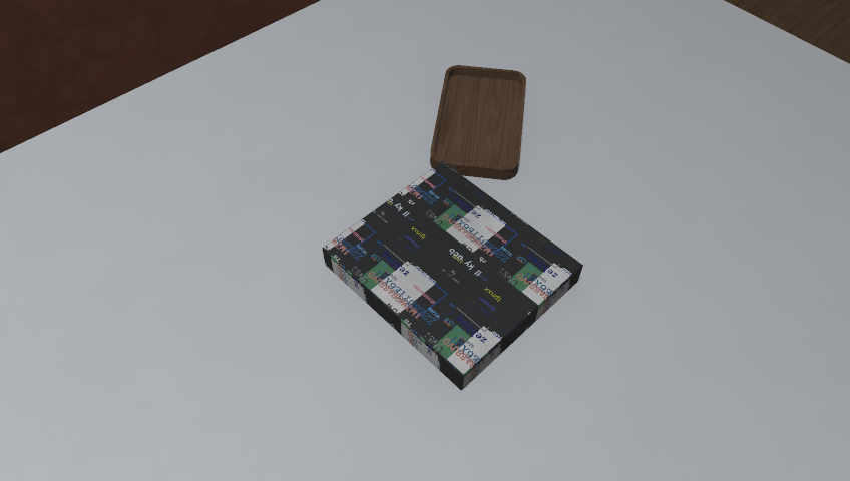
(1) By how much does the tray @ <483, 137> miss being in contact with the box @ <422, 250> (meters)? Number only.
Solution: 0.008
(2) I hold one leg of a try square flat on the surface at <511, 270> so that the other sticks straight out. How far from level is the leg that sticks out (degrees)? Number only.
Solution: 90
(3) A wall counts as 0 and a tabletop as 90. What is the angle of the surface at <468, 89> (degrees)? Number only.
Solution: 90
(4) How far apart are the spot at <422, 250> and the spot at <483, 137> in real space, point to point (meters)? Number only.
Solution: 0.165
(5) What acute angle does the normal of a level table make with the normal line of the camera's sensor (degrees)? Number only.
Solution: 37
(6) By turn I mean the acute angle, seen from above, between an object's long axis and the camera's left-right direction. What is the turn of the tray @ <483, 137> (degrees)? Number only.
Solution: 82
